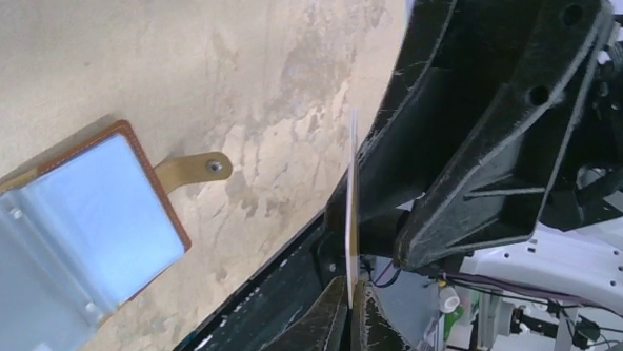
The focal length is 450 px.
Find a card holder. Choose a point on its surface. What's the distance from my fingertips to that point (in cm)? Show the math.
Where the fingertips would meet: pixel (353, 287), depth ≈ 14.8 cm
Card holder: pixel (49, 248), depth ≈ 24.2 cm
Ahead = object depth - fingertip depth = 24.2 - 14.8 = 9.4 cm
Right of the fingertips ≈ -16.9 cm
Down from the fingertips ≈ -0.5 cm
Straight-line distance = sqrt(ahead^2 + right^2 + down^2) = sqrt(9.4^2 + (-16.9)^2 + (-0.5)^2) = 19.3 cm
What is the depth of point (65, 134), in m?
0.249
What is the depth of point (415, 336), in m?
0.865
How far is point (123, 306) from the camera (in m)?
0.297
